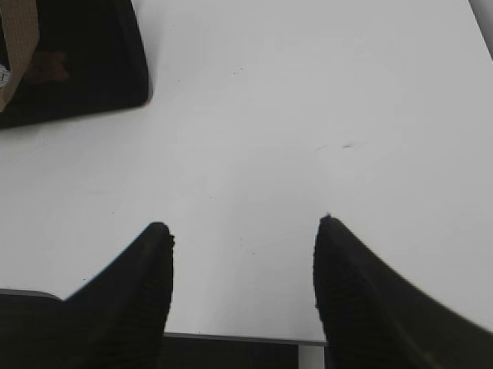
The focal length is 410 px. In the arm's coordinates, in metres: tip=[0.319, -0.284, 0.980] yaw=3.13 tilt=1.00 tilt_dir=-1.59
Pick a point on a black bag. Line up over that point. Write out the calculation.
Black bag: at (61, 60)
Going straight down, the gripper lands at: (238, 360)
Error right in the image ≈ -0.149 m
Error up in the image ≈ 0.223 m
Image right, in the arm's axes = (cos(yaw), sin(yaw)) = (cos(3.13), sin(3.13)) = (-1.000, 0.012)
Image up, in the arm's axes = (-sin(yaw), cos(yaw)) = (-0.012, -1.000)
Move = error right × image right + error up × image up = -0.149 × (-1.000, 0.012) + 0.223 × (-0.012, -1.000) = (0.146, -0.225) m
New position = tip + move = (0.319, -0.284) + (0.146, -0.225) = (0.465, -0.509) m
Length of the move = √(0.146² + (-0.225)²) = 0.268 m
Lined up before the move (within 0.02 m)? 0.268 ≥ 0.02, so no
